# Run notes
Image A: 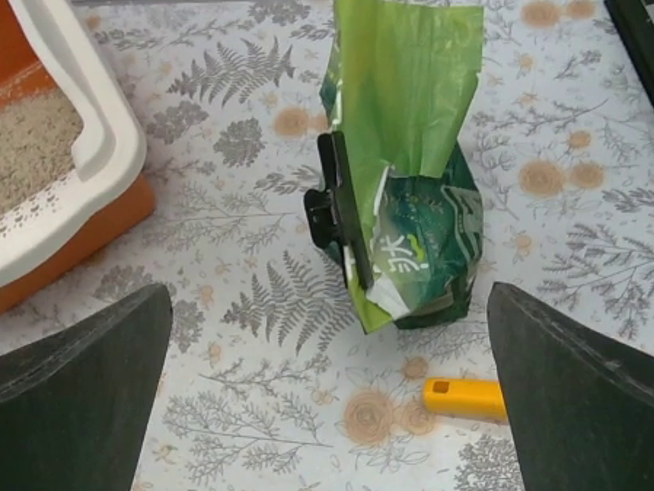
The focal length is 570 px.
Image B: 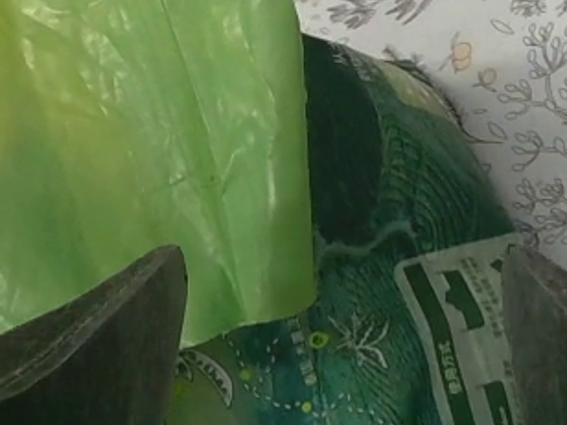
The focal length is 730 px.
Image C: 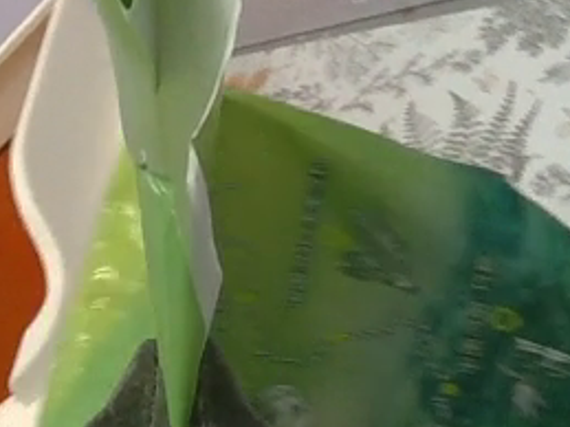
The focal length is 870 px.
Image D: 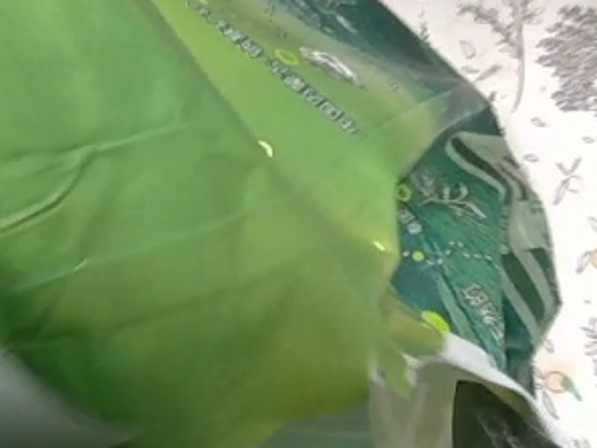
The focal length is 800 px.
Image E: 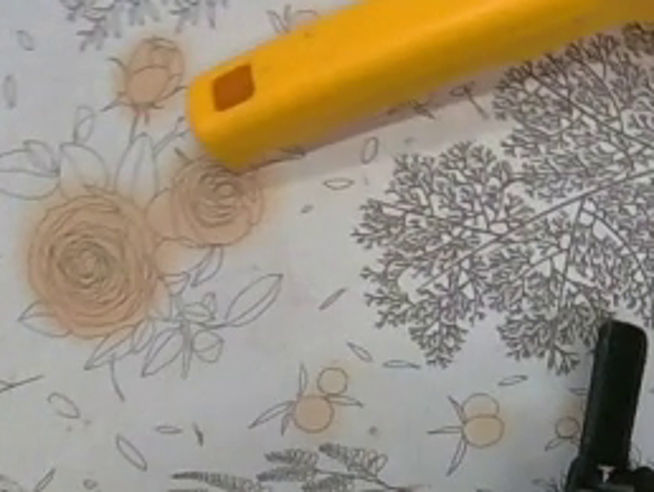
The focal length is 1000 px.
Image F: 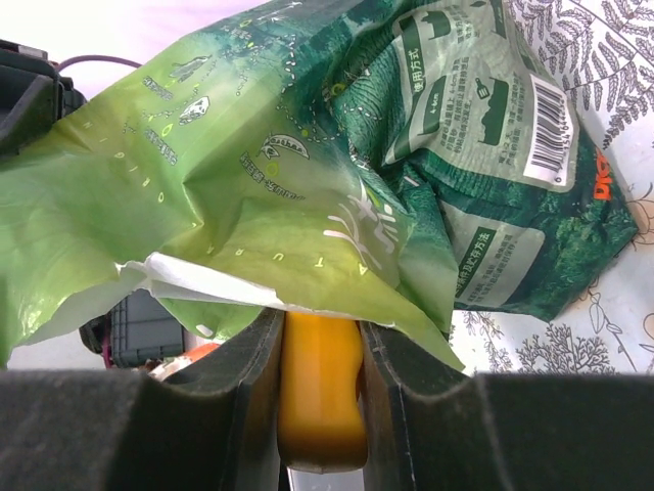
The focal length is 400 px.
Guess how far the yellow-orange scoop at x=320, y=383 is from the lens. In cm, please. 9.5
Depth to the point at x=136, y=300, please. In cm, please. 217.0
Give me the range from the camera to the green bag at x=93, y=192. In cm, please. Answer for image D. 8.6
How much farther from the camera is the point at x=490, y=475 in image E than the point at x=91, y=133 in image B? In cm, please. 8.0
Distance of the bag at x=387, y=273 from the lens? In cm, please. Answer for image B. 23.1
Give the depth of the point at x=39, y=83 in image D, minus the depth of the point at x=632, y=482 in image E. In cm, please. -15.9
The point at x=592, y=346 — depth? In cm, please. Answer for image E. 27.9
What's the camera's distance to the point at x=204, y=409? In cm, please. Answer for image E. 28.6
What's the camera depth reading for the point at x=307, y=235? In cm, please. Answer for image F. 12.2
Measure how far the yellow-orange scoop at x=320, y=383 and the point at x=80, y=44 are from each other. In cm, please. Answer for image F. 68.6
